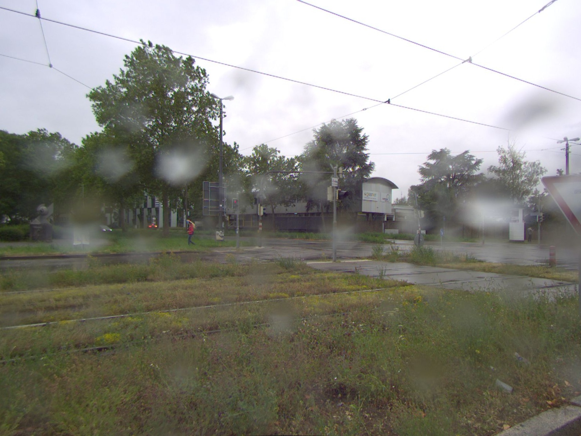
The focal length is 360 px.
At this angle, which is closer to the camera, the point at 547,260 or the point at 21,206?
the point at 547,260

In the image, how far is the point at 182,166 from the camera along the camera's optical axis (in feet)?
101

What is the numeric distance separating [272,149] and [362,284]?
5106 cm

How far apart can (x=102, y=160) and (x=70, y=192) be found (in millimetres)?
23246

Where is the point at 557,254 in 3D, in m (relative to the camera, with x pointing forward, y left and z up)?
(13.10, -9.80, -1.27)

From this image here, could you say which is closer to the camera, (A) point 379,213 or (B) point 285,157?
(B) point 285,157

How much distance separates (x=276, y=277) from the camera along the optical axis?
919 cm

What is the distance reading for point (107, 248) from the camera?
52.0ft

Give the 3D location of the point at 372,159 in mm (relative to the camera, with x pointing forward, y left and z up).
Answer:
(58395, -13420, 9165)

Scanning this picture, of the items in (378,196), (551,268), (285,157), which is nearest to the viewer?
(551,268)

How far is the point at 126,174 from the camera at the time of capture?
1539 inches

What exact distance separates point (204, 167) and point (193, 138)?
2.74 metres

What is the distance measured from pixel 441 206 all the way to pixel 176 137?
37.6 meters

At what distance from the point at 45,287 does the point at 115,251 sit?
8.68 metres

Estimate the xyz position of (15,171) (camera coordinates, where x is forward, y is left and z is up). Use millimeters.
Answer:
(43091, 33043, 5336)

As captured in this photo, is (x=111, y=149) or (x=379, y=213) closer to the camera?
(x=111, y=149)

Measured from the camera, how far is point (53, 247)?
15.0 m

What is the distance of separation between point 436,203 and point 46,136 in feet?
218

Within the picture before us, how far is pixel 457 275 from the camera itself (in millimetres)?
10283

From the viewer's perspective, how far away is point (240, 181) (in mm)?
66160

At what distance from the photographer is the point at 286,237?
43.6 meters

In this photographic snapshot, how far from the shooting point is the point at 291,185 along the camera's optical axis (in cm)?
5740

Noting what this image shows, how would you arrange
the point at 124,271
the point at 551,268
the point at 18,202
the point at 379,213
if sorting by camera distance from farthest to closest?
the point at 379,213 → the point at 18,202 → the point at 551,268 → the point at 124,271
